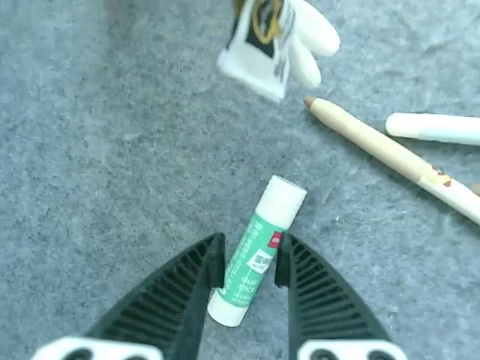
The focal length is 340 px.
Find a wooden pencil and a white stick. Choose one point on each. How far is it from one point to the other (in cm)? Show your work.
Wooden pencil: pixel (374, 141), depth ≈ 16.0 cm
White stick: pixel (434, 127), depth ≈ 15.3 cm
Difference in the image plane ≈ 2.5 cm
Depth difference = 16.0 - 15.3 = 0.7 cm
Total distance = √(difference in the image plane² + depth difference²) = √(2.5² + 0.7²) = 2.6 cm
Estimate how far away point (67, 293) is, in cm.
22.6
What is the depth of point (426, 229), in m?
0.161
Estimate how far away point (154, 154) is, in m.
0.206
